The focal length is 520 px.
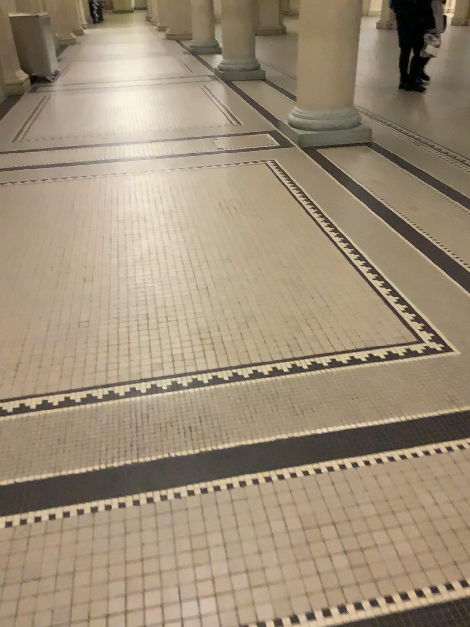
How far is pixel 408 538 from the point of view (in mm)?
1403

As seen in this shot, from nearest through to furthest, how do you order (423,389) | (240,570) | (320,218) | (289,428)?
1. (240,570)
2. (289,428)
3. (423,389)
4. (320,218)

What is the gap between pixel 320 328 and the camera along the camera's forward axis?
2.28 metres

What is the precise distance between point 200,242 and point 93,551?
6.55ft

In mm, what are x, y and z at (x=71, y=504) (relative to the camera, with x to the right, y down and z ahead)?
(-478, 580, 1518)

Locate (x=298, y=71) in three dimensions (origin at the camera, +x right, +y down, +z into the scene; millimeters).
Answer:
(584, -2128, 4680)

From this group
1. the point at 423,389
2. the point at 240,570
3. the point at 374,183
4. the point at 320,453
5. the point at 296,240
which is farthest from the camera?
the point at 374,183

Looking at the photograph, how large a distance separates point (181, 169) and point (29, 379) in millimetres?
2758

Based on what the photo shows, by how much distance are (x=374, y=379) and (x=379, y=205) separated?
188 centimetres

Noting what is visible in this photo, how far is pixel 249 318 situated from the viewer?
236 cm

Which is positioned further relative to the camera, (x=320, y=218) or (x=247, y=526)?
(x=320, y=218)

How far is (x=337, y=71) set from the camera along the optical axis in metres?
4.65

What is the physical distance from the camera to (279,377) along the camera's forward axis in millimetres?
2018

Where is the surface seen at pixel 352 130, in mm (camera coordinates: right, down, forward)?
(1126, -1680, 4922)

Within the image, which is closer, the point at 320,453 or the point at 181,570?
the point at 181,570

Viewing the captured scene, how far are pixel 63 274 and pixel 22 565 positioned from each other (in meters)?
1.71

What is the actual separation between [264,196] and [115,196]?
43.8 inches

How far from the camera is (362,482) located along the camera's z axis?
1563 millimetres

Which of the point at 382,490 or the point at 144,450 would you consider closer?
the point at 382,490

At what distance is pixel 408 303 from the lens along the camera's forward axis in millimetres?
2422

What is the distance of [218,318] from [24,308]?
0.95m

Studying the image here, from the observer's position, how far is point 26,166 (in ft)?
15.1

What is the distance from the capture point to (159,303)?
2506mm
